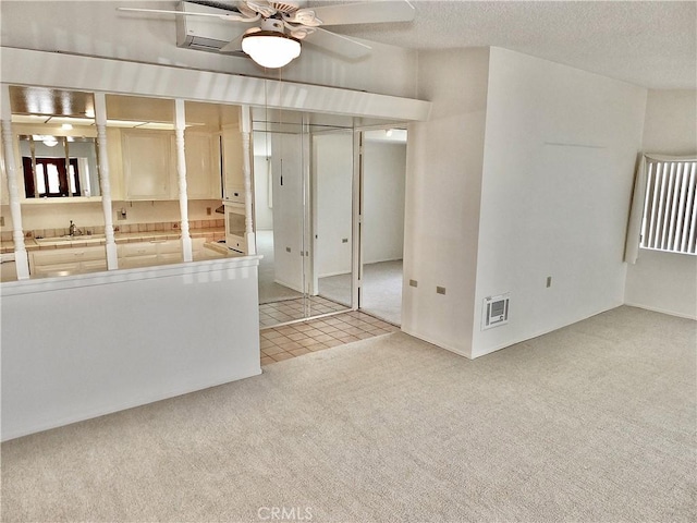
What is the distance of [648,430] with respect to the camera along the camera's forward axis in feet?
10.4

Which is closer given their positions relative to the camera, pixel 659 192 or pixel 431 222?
pixel 431 222

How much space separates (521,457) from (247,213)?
2650 mm

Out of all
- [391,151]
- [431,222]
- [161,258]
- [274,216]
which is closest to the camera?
[161,258]

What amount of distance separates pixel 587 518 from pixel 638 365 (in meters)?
2.48

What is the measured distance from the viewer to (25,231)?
4973 mm

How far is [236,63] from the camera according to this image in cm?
347

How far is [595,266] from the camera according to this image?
5.62 metres

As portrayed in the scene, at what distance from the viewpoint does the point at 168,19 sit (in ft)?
10.2

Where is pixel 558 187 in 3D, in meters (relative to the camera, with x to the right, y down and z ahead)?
(2.22, -0.78, 4.81)

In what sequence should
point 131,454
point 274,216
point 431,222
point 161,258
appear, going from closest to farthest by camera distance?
point 131,454 → point 161,258 → point 431,222 → point 274,216

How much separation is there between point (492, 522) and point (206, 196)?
16.0 feet

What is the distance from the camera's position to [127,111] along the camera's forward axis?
13.8 ft

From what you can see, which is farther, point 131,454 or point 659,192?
point 659,192

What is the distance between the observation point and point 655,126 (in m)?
5.78

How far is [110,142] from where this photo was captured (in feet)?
17.4

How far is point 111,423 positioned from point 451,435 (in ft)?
7.62

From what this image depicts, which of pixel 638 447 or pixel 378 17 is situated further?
pixel 638 447

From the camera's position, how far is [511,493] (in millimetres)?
2488

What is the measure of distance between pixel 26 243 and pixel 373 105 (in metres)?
3.86

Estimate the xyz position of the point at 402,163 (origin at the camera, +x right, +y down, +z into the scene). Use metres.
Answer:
(1.06, -1.91, 8.91)

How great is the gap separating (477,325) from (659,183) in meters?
3.57

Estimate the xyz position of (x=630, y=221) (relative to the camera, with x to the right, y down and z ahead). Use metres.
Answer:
(3.72, -0.53, 6.00)
